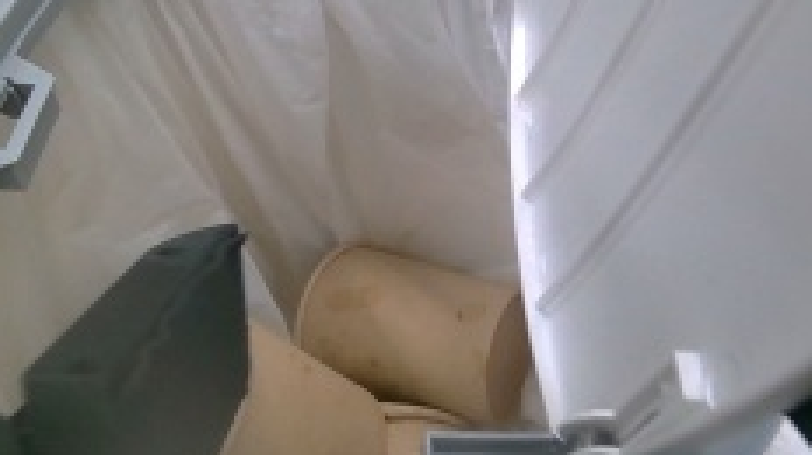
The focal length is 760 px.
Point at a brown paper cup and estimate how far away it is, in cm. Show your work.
Location: (418, 327)
Edge pixels: (398, 398), (434, 267)
Span in the image = √((434 − 398)² + (398 − 267)²) = 136 px
Actual span ≈ 5.4 cm
Distance from the camera = focal length × actual span / span in the image = 760 × 5.4 / 136 = 30.2 cm
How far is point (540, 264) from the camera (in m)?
0.173
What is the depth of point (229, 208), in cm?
29.1
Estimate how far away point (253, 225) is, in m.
0.304
